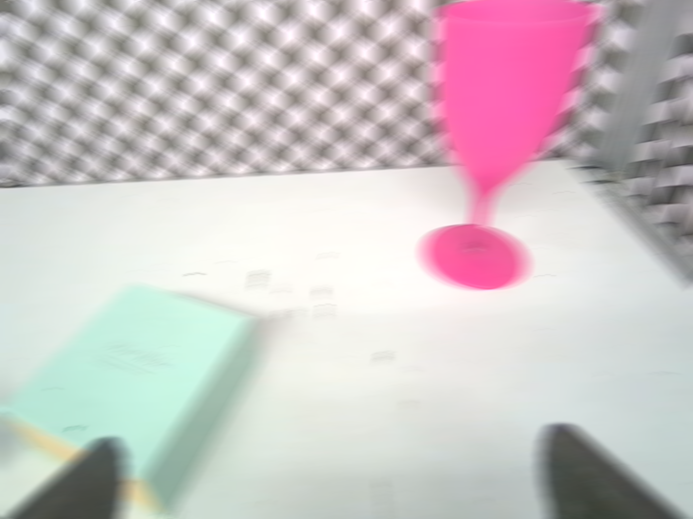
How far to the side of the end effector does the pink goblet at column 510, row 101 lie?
Right by 12.0 centimeters
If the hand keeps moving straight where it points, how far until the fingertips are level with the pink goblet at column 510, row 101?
17.5 centimeters
